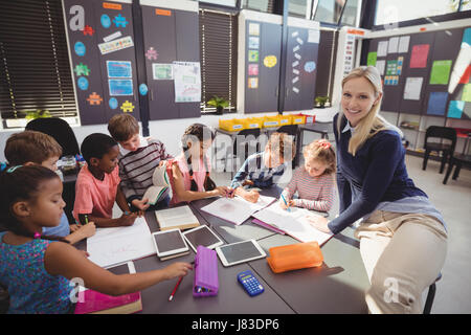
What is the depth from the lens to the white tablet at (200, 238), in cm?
126.2
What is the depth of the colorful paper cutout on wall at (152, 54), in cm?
353.9
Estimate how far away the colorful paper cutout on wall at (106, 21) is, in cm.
318.7
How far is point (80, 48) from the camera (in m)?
3.137
